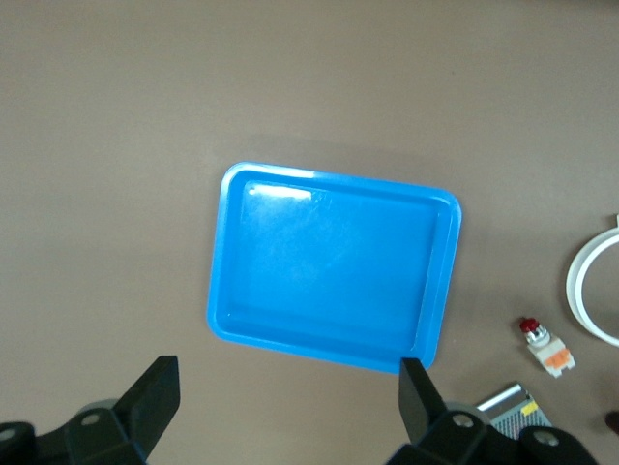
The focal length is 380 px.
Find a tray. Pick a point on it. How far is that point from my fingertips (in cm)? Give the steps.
Where the fingertips would meet: pixel (289, 378), depth: about 16.4 cm
Tray: pixel (222, 292), depth: about 55.5 cm
Ahead = object depth - fingertip depth = 55.5 - 16.4 = 39.1 cm
Right of the fingertips: about -12.2 cm
Down from the fingertips: about 2.0 cm
Total distance = sqrt(ahead^2 + right^2 + down^2) = sqrt(39.1^2 + (-12.2)^2 + 2.0^2) = 41.0 cm
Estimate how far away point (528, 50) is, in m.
0.493
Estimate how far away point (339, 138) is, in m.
0.531
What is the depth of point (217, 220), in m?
0.537
